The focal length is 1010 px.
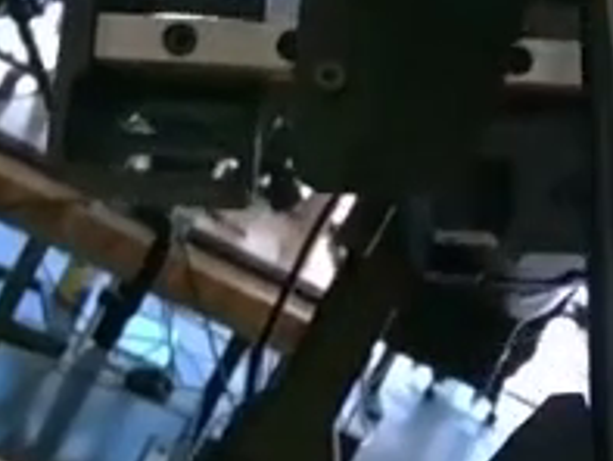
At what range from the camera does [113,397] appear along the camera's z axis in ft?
10.131

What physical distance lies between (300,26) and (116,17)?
0.039m

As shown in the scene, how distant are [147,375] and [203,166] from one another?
115.44 inches

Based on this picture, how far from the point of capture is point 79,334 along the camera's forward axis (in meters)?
2.947

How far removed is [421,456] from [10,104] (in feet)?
8.493

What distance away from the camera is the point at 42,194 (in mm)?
1582

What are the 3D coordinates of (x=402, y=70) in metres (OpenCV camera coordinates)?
(0.017, -0.027, 0.171)

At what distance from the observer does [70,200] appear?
158.3cm

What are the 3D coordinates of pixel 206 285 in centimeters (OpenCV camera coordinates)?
(-14.1, 8.4, 160.4)

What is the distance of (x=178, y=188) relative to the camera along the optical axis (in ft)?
0.659

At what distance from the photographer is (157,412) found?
10.126 ft

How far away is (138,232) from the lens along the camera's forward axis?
159.0 centimetres

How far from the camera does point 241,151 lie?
200 millimetres

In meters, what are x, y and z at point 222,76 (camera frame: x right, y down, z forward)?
(-0.014, -0.028, 0.194)

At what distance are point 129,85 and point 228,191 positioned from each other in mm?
26

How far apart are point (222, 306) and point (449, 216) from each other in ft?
4.659

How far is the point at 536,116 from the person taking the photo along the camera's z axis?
0.190m
